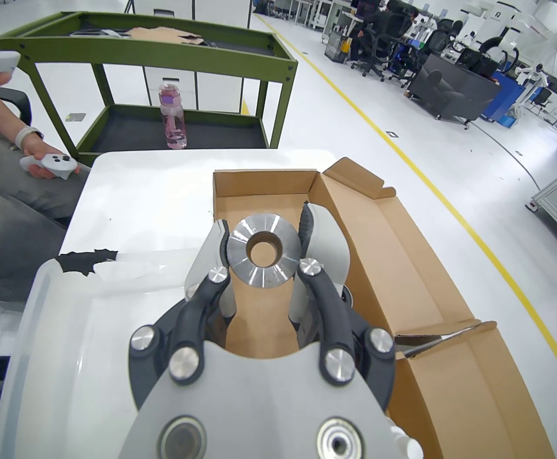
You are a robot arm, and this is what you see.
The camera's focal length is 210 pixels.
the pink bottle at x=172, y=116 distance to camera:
28.3 inches
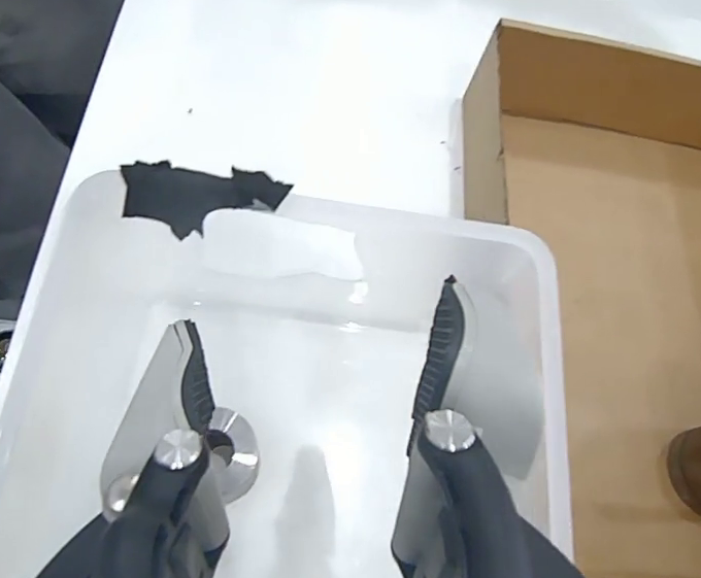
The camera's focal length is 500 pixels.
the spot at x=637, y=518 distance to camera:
10.3 inches
